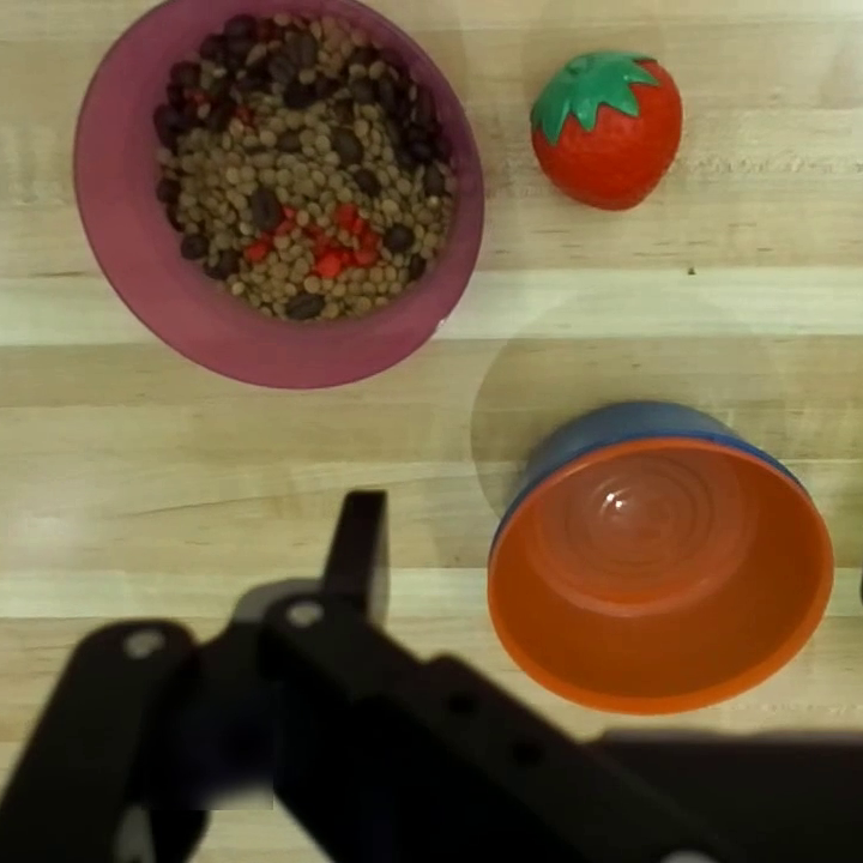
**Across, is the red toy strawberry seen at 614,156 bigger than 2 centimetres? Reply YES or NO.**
YES

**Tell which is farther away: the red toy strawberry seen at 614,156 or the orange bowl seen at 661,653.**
the orange bowl

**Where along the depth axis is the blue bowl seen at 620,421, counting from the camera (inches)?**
12.2 inches

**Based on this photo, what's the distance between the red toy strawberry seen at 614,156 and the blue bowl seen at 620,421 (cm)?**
9.6 centimetres

